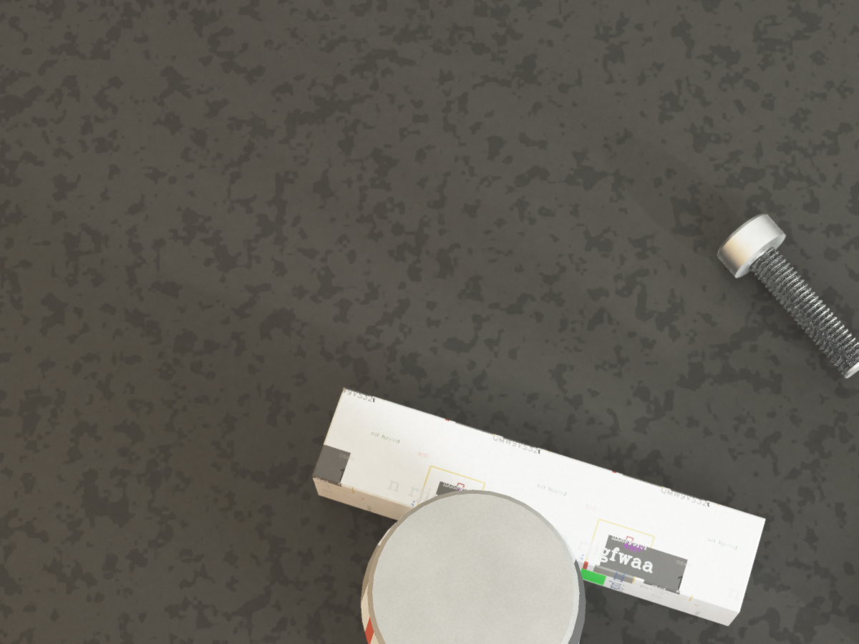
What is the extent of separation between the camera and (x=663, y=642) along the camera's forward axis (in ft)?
2.72

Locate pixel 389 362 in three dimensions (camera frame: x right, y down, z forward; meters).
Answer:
(-0.019, 0.019, 0.873)

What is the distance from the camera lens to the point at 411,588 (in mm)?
689

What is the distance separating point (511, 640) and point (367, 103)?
12.94 inches

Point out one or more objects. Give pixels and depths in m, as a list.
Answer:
- bolt [788,288]: 0.858 m

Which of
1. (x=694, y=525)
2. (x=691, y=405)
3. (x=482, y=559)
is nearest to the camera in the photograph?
(x=482, y=559)

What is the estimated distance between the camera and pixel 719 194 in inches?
35.26

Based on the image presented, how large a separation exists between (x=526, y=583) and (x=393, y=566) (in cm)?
5.0

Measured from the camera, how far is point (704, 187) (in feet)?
2.94

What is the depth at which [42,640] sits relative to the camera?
2.739ft

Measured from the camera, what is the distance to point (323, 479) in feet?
2.68

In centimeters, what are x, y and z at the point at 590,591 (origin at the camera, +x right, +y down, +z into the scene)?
(7.3, 12.1, 83.6)

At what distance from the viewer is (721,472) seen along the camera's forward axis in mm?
852

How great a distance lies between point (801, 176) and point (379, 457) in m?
0.25

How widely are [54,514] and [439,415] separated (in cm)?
18.3

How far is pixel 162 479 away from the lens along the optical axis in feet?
2.81

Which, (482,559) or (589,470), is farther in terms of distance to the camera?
(589,470)

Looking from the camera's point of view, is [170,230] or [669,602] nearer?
[669,602]
